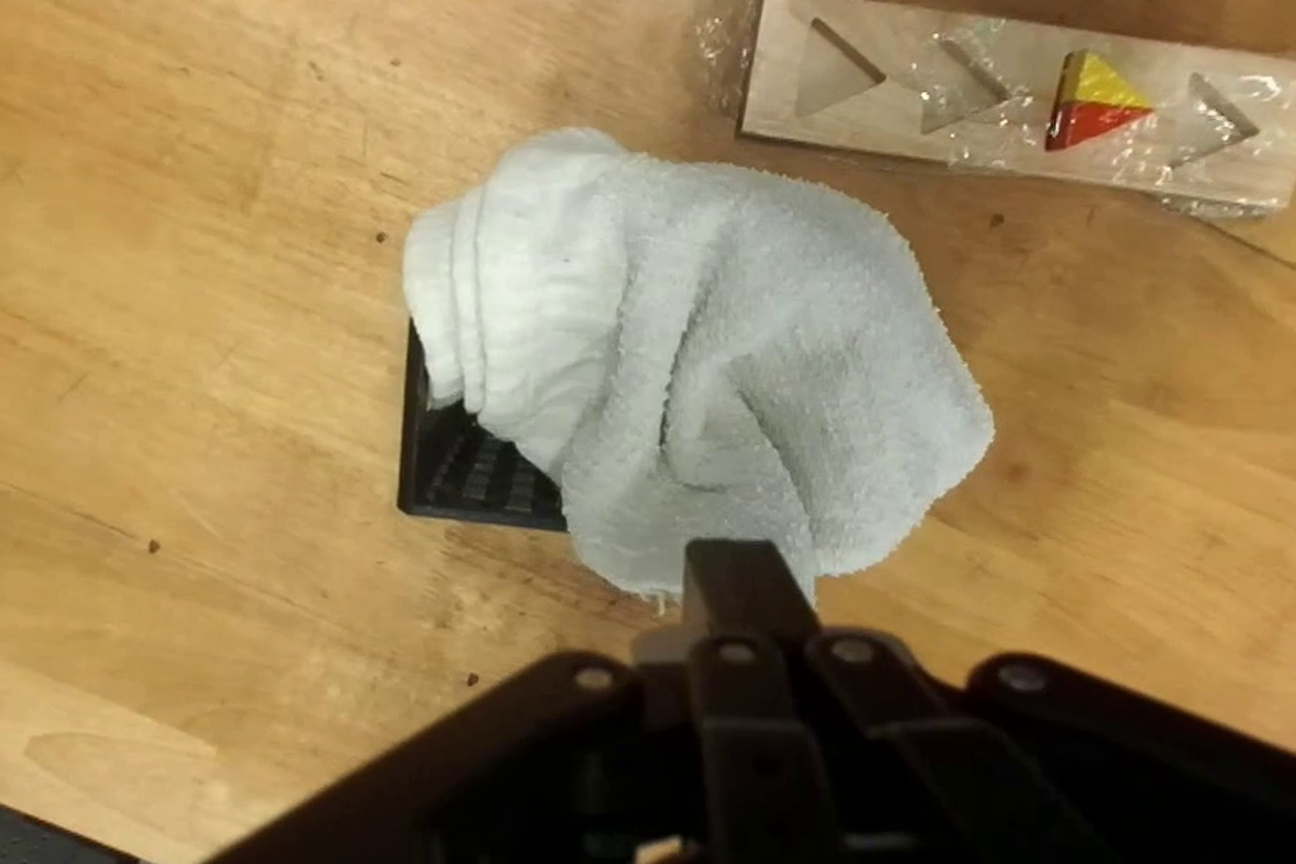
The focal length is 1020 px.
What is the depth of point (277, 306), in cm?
42.7
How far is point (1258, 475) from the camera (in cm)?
43.6
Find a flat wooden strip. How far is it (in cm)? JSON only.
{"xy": [1028, 133], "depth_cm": 39.2}
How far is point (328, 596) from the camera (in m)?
0.455
